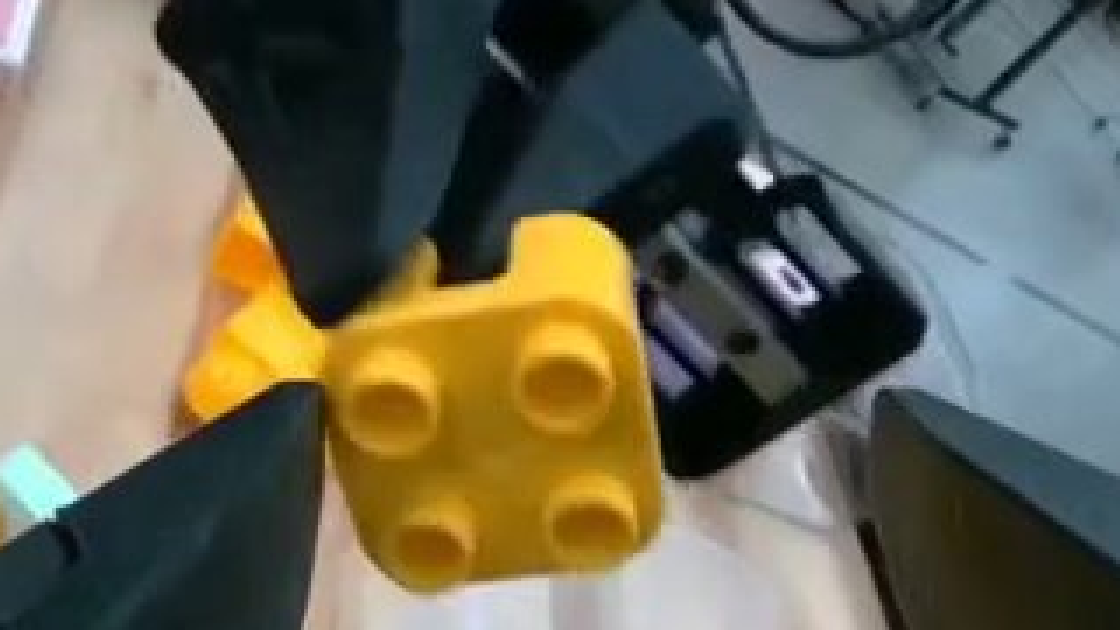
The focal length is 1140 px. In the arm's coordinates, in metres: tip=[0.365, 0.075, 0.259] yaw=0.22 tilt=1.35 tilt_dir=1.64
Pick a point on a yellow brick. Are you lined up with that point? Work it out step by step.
Yellow brick: at (491, 390)
Where the gripper would land, going straight down: (596, 438)
Offset right in the picture ~ -0.011 m
Offset up in the picture ~ 0.002 m
Picture right, in the arm's axes = (cos(yaw), sin(yaw)) = (cos(0.22), sin(0.22)) = (0.976, 0.218)
Picture up, in the arm's axes = (-sin(yaw), cos(yaw)) = (-0.218, 0.976)
Move = offset right * picture right + offset up * picture up = -0.011 * (0.976, 0.218) + 0.002 * (-0.218, 0.976) = (-0.011, 0.000) m
New position = tip + move = (0.365, 0.075) + (-0.011, 0.000) = (0.354, 0.075) m
Length of the move = sqrt((-0.011)**2 + 0.000**2) = 0.011 m
Lined up (within 0.02 m)? 0.011 < 0.02, so yes
